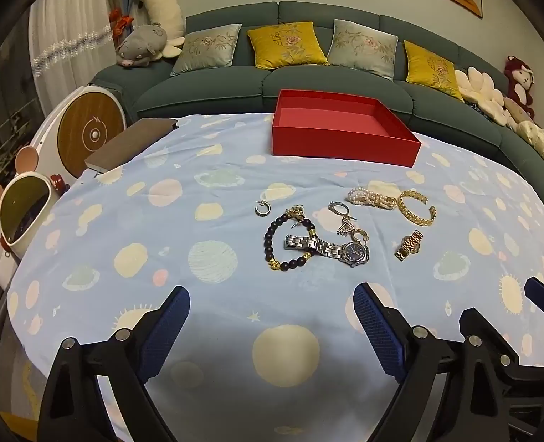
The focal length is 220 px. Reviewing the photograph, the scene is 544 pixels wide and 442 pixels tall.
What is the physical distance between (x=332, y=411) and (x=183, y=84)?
49.16 inches

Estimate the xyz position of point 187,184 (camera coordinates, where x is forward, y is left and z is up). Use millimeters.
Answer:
(293, 119, 52)

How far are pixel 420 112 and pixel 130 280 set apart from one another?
3.842ft

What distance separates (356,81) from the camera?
0.823 meters

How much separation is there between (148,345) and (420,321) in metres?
0.207

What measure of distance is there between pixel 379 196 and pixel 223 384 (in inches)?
10.22

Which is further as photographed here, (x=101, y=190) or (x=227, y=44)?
(x=227, y=44)

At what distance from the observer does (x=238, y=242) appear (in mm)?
223

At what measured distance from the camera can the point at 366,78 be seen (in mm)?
856

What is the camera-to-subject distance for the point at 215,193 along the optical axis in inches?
10.88

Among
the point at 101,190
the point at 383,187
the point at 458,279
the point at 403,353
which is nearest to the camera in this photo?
the point at 403,353

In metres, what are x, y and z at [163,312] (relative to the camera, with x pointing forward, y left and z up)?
(0.083, 0.048, -0.040)

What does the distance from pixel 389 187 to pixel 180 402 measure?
340mm

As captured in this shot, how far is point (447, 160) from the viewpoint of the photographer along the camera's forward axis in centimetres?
34.3

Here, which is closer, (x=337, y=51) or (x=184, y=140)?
(x=184, y=140)

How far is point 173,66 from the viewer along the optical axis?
1114mm

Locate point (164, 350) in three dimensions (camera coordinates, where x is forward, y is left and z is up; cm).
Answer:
(7.5, 4.7, -5.5)

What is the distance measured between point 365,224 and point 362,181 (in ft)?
0.256

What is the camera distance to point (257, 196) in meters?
0.270

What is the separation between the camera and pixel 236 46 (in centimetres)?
108.4

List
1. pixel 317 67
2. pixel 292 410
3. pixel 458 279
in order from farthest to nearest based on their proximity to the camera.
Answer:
pixel 317 67
pixel 458 279
pixel 292 410

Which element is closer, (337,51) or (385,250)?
(385,250)

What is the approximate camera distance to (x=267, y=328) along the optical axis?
0.535 ft
